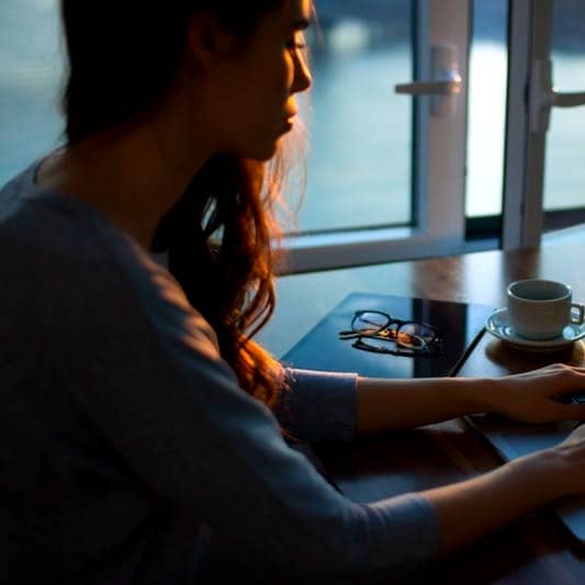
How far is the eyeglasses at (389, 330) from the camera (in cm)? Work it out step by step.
Edges: (339, 332), (440, 352)
Actual size ≈ 12.8 cm
Apparent size = √((440 - 339)² + (352 - 332)²) = 103 px
Focal length ≈ 820 px
Distance = focal length × actual size / apparent size = 820 × 12.8 / 103 = 101.9 cm
